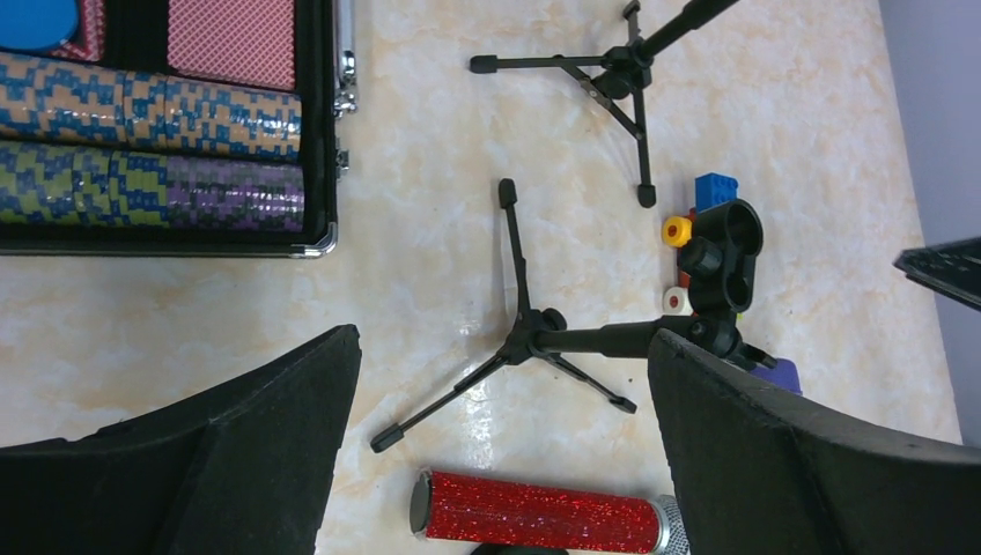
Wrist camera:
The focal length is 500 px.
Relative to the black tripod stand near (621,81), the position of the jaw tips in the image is lower.
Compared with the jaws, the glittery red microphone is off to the left.
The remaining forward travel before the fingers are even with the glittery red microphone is 1.0 cm.
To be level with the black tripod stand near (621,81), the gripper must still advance 27.8 cm.
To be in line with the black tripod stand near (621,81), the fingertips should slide 9.3 cm to the right.
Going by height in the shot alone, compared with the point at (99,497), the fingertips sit higher.
